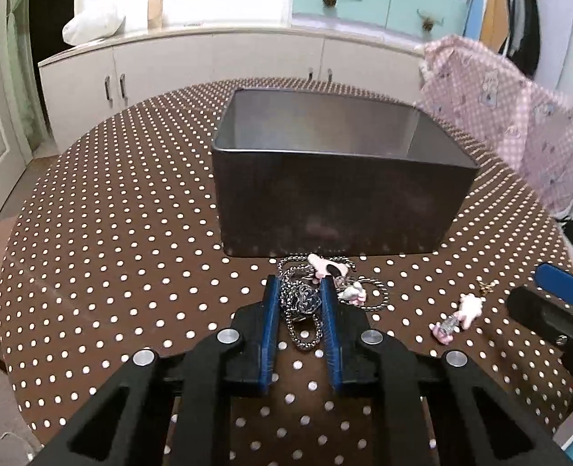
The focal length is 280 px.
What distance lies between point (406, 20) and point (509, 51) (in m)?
0.536

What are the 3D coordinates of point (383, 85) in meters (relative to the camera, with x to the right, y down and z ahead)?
(0.358, -0.546, 0.886)

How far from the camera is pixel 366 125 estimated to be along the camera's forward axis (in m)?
0.194

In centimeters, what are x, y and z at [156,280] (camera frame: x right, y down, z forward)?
(-7.1, 2.7, 13.9)

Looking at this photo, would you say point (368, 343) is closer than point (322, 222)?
Yes

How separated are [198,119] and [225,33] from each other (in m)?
0.677

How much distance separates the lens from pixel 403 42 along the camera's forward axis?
838 millimetres

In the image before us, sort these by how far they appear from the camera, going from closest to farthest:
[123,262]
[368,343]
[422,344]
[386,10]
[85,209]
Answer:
[368,343]
[422,344]
[123,262]
[85,209]
[386,10]

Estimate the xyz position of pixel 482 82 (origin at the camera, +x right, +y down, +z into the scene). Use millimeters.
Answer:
(623, -472, 631)

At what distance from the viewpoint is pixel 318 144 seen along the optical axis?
0.672 feet

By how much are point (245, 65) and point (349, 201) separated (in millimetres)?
882

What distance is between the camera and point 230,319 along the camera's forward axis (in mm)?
129

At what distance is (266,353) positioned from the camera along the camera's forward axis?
0.249 ft

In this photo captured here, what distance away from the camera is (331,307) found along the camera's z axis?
9.5cm

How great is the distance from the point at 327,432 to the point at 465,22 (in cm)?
135.5

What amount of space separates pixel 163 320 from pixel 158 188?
11.0 centimetres

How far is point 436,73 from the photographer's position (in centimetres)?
80.3

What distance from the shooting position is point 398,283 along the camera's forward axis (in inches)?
5.90

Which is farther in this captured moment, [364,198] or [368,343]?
[364,198]

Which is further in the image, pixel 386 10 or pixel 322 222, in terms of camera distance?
pixel 386 10

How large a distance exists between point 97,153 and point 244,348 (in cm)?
25.8

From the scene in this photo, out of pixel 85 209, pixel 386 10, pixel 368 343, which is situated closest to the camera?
pixel 368 343

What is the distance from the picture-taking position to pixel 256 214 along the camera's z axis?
0.433 feet
